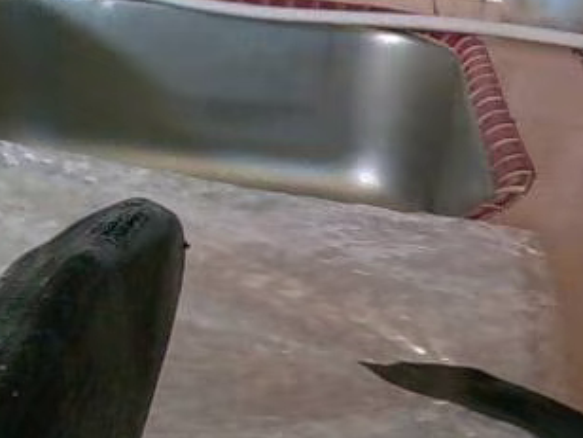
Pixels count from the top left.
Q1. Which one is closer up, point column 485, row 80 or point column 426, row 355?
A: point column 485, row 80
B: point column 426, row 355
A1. B: point column 426, row 355

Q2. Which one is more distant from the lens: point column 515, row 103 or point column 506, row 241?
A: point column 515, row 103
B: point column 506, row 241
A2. A: point column 515, row 103

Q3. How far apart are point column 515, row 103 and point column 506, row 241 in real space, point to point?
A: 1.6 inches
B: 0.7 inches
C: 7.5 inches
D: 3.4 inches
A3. C: 7.5 inches

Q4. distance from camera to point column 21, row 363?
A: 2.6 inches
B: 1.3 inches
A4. A: 2.6 inches

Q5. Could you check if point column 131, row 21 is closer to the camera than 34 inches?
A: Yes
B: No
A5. A: Yes

